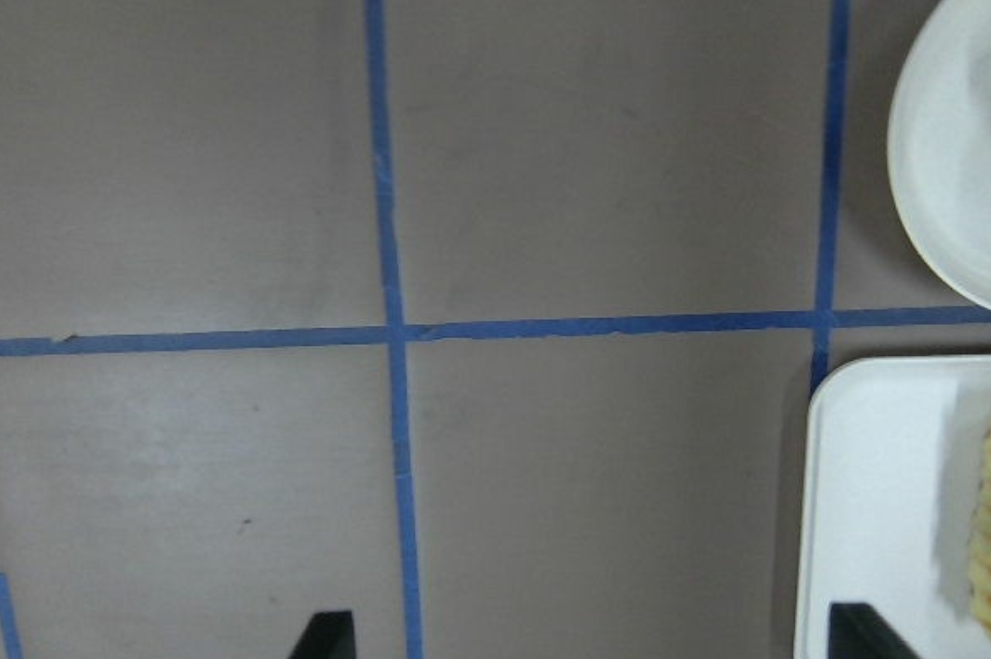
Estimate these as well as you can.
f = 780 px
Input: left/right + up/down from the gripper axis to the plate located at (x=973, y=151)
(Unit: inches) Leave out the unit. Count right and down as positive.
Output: [8.8, -5.2]
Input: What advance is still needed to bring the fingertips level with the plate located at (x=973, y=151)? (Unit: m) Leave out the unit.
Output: 0.270
